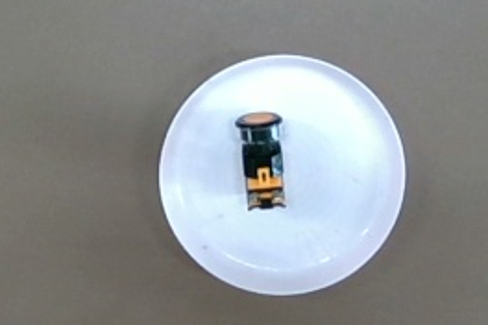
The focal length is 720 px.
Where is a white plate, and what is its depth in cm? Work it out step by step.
Pixel: (339, 137)
Edges: (159, 175), (403, 175)
Apparent size = 403 - 159 = 244 px
Physical size ≈ 18.6 cm
Depth = focal length · physical size / apparent size = 720 · 18.6 / 244 = 54.9 cm
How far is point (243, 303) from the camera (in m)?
0.577
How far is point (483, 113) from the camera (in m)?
0.545
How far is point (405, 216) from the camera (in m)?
0.560
